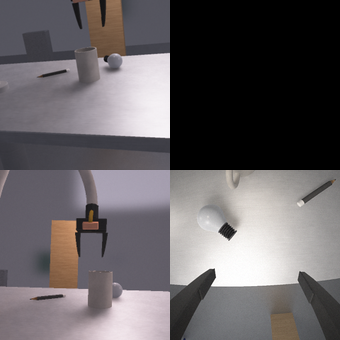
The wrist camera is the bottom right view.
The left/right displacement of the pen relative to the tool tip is 11.5 cm to the right.
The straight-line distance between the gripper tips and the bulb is 12.8 cm.
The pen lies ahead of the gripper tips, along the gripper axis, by 12.9 cm.
